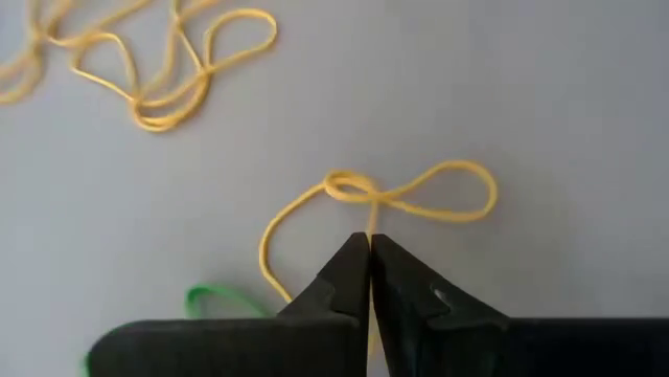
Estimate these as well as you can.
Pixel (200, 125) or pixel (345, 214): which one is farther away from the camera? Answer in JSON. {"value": "pixel (200, 125)"}
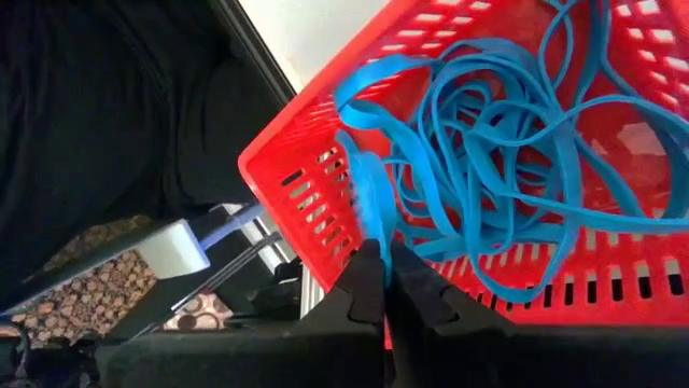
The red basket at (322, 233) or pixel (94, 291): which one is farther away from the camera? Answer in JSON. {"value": "pixel (94, 291)"}
